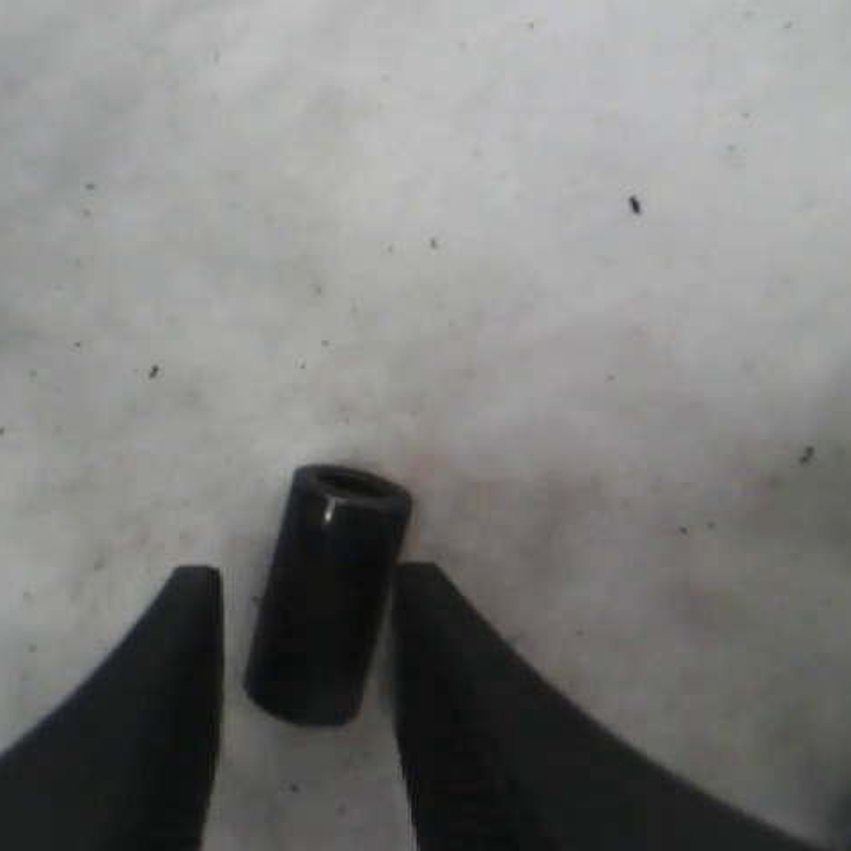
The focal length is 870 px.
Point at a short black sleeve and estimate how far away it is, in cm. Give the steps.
Pixel: (325, 594)
Edges: (291, 723), (358, 471)
Span in the image = √((358 - 291)² + (723 - 471)²) = 261 px
Real span ≈ 3.6 cm
Depth = focal length × real span / span in the image = 870 × 3.6 / 261 = 12.0 cm
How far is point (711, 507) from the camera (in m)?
0.13
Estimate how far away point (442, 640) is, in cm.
9.4
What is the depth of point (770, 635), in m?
0.13
